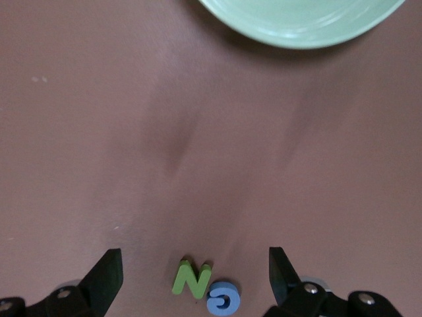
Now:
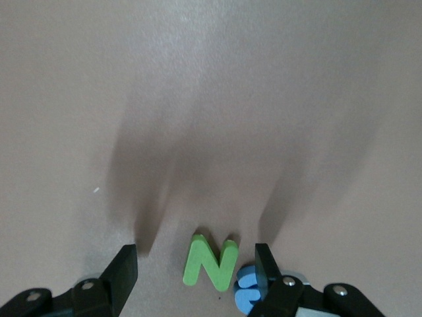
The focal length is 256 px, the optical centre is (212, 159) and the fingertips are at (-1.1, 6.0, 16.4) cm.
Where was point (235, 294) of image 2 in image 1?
[207, 301]
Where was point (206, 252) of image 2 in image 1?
[189, 272]
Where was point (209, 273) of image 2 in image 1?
[190, 286]
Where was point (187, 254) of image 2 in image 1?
[176, 273]
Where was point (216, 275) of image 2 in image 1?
[195, 287]
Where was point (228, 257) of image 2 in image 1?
[204, 276]
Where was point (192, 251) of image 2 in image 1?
[180, 271]
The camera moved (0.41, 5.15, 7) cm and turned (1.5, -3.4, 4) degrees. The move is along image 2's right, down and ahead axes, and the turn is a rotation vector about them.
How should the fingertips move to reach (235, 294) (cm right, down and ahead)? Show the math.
Same point in image 1: (207, 301)
Lens distortion: small
Corrected for the turn = (207, 301) rotated by (-1.5, 3.4, -4) degrees = (233, 310)
Parallax in y = 310 − 294 = 16 px
Pixels from centre = 310 − 159 = 151 px
Depth = (focal length × move down − pixels from centre × move ahead) / parallax = (256 × 5.15 − 151 × 7) / 16 = (1318.4 − 1057) / 16 = 261.4 / 16 = 16.3 cm
Right of the camera = (x − centre x) × depth / focal length = (235 − 212) × 16.3 / 256 = 1.5 cm
Down from the camera = (y − centre y) × depth / focal length = (294 − 159) × 16.3 / 256 = 8.6 cm
Offset = (right, down, depth) − fingertips = (1.5, 8.6, 16.3) − (-1.1, 6.0, 16.4) = (2.6, 2.6, -0.1) cm
Between the fingers? no
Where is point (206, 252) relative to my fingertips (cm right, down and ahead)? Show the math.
Same point in image 1: (189, 272)
Lens distortion: small
Corrected for the turn = (189, 272) rotated by (-1.5, 3.4, -4) degrees = (212, 281)
Parallax in y = 281 − 252 = 29 px
Pixels from centre = 281 − 159 = 122 px
Depth = (focal length × move down − pixels from centre × move ahead) / parallax = (256 × 5.15 − 122 × 7) / 29 = (1318.4 − 854) / 29 = 464.4 / 29 = 16.0 cm
Right of the camera = (x − centre x) × depth / focal length = (206 − 212) × 16.0 / 256 = -0.4 cm
Down from the camera = (y − centre y) × depth / focal length = (252 − 159) × 16.0 / 256 = 5.8 cm
Offset = (right, down, depth) − fingertips = (-0.4, 5.8, 16.0) − (-1.1, 6.0, 16.4) = (0.7, -0.2, -0.4) cm
Between the fingers? yes
